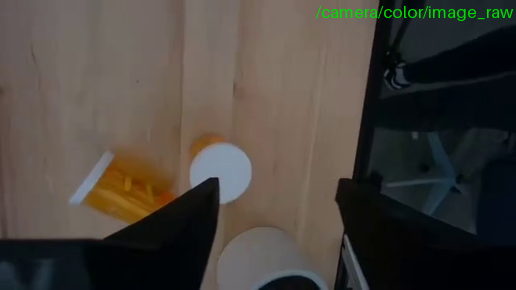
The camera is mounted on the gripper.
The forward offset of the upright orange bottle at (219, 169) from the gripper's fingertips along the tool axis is 2.9 inches.
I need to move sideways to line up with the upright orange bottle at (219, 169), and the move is 1.5 inches left.
